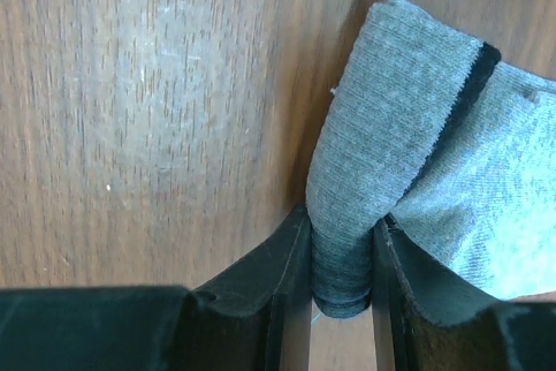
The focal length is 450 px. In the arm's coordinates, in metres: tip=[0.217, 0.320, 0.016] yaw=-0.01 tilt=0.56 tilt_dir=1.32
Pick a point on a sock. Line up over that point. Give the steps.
Sock: at (538, 184)
Spot straight below the gripper: (342, 212)
Offset right in the picture ≈ 0.068 m
Offset up in the picture ≈ 0.006 m
Picture right, in the arm's axes = (cos(yaw), sin(yaw)) = (cos(-0.01), sin(-0.01)) = (1.000, -0.010)
Picture up, in the arm's axes = (-sin(yaw), cos(yaw)) = (0.010, 1.000)
Move = offset right × picture right + offset up × picture up = 0.068 × (1.000, -0.010) + 0.006 × (0.010, 1.000) = (0.068, 0.005) m
Goal = tip + move = (0.217, 0.320) + (0.068, 0.005) = (0.285, 0.325) m
Distance to move = √(0.068² + 0.005²) = 0.068 m
Already lined up (within 0.02 m)? 0.068 ≥ 0.02, so no
